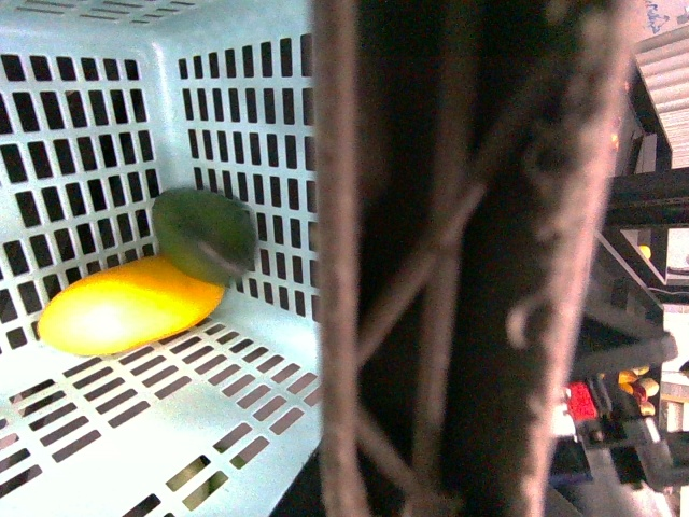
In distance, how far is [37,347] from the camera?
269 mm

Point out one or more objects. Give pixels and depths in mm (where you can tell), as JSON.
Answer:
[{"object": "yellow-orange mango", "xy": [123, 307], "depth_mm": 257}, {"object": "basket handle", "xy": [451, 270]}, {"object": "dark green avocado", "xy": [204, 235]}]

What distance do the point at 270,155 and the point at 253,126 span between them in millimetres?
20

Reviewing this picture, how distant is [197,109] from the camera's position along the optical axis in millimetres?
279

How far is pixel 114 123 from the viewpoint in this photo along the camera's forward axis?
0.274m

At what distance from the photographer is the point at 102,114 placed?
268 millimetres

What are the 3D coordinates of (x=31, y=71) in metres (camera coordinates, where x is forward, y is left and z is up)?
(0.233, 0.171, 0.106)

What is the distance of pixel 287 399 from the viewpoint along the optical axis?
25.3 centimetres

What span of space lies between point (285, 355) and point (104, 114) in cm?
19.2

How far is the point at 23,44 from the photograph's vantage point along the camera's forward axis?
0.227 metres

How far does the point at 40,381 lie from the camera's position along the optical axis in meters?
0.266

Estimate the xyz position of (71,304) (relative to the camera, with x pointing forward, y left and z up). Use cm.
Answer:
(25.1, 16.1, -2.3)

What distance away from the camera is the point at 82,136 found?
26.0 cm

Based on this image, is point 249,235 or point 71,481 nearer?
point 71,481

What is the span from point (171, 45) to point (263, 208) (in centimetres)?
11.7

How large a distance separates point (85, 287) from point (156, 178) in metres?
0.094

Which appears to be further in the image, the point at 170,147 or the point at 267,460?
the point at 170,147
